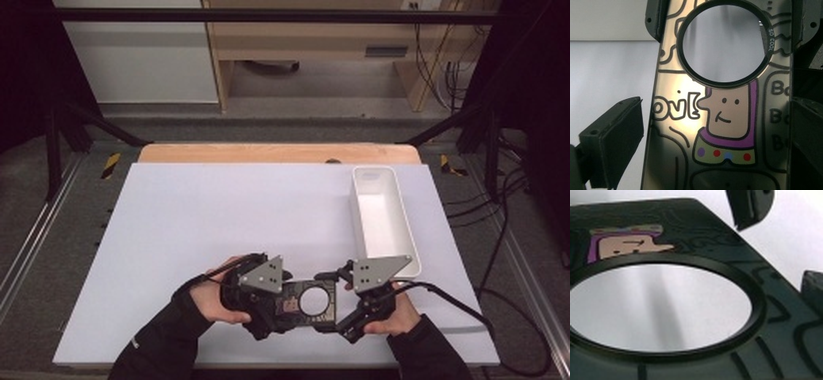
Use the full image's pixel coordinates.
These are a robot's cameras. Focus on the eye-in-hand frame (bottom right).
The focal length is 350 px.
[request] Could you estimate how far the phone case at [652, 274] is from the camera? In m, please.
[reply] About 0.267 m from the camera.
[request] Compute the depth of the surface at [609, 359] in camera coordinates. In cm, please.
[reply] About 7.1 cm.
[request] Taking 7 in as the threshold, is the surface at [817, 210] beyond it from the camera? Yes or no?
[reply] Yes
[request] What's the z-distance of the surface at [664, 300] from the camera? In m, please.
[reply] That's 0.249 m.
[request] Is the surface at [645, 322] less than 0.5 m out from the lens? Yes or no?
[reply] Yes
